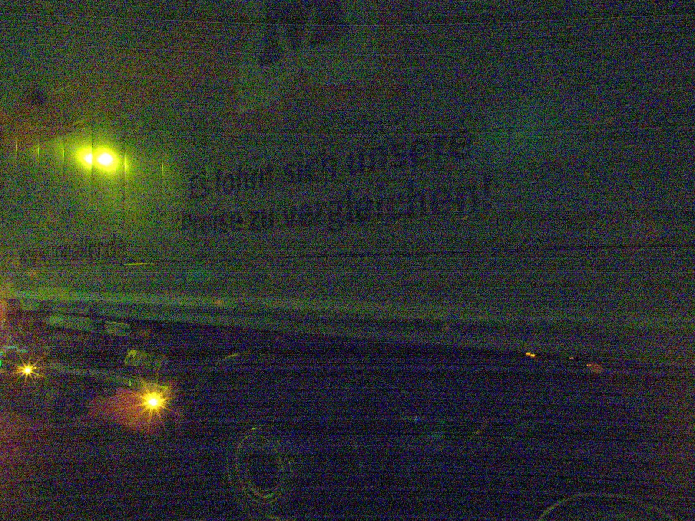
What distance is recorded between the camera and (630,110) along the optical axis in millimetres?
1220

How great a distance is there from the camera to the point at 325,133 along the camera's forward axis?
1.80 metres

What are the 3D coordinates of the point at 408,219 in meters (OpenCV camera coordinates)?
(0.25, -0.16, 1.74)

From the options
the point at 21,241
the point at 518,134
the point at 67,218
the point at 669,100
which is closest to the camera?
the point at 669,100

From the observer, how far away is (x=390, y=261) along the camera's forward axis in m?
1.62

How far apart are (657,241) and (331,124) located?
1.20 meters

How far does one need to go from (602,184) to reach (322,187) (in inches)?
42.4

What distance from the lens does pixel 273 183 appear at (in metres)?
2.05

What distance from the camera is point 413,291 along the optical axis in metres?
1.60

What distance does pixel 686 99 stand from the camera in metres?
1.11

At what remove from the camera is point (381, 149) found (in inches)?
65.6

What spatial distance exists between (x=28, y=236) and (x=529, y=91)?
12.7 feet

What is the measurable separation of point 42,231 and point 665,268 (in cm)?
399

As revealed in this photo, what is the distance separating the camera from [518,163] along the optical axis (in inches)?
52.9

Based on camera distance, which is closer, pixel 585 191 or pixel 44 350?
pixel 585 191

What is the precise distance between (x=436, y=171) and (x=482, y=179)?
180mm

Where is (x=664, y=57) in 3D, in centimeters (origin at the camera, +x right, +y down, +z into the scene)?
(84, -52, 112)

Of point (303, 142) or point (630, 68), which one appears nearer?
point (630, 68)

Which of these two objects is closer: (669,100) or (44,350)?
(669,100)

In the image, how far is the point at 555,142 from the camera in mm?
1322

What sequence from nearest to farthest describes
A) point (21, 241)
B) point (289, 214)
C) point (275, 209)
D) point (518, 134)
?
point (518, 134), point (289, 214), point (275, 209), point (21, 241)

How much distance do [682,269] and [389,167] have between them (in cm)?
98

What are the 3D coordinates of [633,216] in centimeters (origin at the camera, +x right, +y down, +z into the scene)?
(83, -12, 121)
